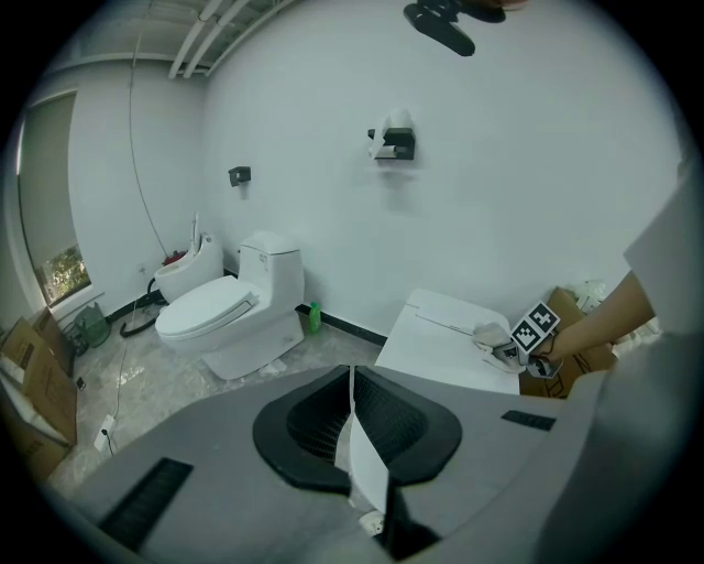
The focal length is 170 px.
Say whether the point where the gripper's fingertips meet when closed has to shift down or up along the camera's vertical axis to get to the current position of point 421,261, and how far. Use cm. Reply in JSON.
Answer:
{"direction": "up", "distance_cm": 14.1}

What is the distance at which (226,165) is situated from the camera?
3.732ft

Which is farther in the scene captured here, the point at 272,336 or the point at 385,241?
the point at 272,336

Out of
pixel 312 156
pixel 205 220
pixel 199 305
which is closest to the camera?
pixel 199 305

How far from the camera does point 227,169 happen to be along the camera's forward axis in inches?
44.98

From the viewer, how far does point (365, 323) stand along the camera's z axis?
3.423ft

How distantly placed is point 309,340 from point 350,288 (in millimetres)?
460

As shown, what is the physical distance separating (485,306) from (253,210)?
165.1 centimetres

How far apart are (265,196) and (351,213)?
71.2 cm

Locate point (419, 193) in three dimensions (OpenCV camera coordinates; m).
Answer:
(0.282, -0.368, 0.628)

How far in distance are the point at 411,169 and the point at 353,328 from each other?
0.963 meters

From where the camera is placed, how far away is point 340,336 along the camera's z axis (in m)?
1.110

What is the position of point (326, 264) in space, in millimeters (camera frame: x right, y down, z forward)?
(-163, -95, 1007)

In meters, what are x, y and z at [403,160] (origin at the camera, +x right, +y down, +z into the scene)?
(0.214, -0.511, 0.601)

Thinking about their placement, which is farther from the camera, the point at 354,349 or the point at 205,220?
the point at 205,220

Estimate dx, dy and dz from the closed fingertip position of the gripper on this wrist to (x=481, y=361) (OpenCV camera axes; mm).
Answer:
(340, 168, 248)

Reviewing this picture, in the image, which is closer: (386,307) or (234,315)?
(234,315)

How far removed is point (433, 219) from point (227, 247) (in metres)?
2.007

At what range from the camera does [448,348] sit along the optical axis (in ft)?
1.344

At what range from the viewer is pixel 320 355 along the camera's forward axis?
96.4 centimetres

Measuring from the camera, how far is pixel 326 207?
0.856 m

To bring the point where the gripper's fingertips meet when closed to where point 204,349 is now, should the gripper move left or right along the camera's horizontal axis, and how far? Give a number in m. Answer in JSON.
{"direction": "left", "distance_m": 0.635}

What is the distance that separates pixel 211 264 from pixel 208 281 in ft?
0.512

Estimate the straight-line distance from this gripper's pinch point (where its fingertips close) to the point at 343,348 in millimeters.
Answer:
993

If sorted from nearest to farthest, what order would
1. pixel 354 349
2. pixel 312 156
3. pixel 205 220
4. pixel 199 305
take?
pixel 199 305, pixel 312 156, pixel 354 349, pixel 205 220

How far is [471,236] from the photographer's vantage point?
0.595 meters

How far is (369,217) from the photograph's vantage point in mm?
772
